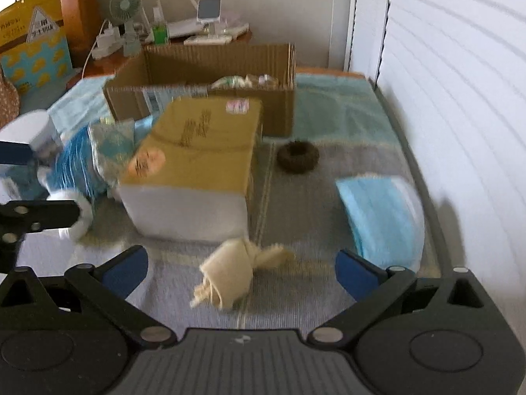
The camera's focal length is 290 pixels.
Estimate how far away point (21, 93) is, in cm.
70.4
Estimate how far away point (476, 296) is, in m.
0.062
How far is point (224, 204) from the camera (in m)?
0.196
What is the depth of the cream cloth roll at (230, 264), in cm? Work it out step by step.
True size ≈ 3.4 cm
Edge pixels: (217, 248), (249, 288)
Apparent size = √((249 − 217)² + (288 − 248)²) = 51 px
Depth = focal length × true size ÷ apparent size = 290 × 3.4 ÷ 51 = 19.3 cm
